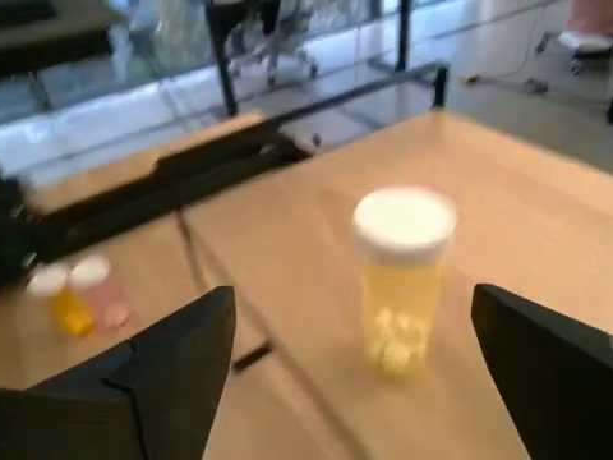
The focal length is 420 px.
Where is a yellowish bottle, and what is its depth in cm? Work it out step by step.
Position in the image: (50, 288)
Edges: (39, 270), (93, 326)
Span in the image = √((93 - 39)² + (326 - 270)²) = 78 px
True span ≈ 6.3 cm
Depth = focal length · true span / span in the image = 420 · 6.3 / 78 = 33.9 cm
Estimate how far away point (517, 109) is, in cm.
241.6
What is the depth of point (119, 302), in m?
0.35
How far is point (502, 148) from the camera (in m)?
0.24
